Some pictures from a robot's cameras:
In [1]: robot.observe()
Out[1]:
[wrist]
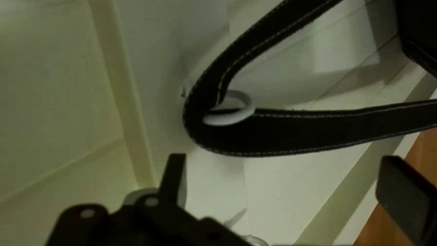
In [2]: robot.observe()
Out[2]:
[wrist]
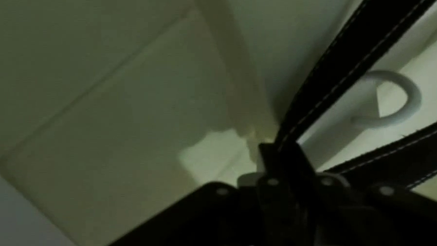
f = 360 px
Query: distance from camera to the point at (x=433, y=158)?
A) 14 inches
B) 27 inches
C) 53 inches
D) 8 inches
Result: D
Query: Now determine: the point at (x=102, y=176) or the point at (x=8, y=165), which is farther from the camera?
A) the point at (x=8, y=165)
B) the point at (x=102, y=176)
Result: B
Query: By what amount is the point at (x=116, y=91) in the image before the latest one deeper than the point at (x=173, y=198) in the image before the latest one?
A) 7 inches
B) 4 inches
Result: B
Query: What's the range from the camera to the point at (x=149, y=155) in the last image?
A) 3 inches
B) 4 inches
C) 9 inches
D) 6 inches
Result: D
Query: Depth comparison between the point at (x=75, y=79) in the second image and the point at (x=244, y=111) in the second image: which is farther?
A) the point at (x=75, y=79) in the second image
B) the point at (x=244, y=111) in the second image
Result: B
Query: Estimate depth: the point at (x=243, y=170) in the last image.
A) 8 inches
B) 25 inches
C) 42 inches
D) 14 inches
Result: A
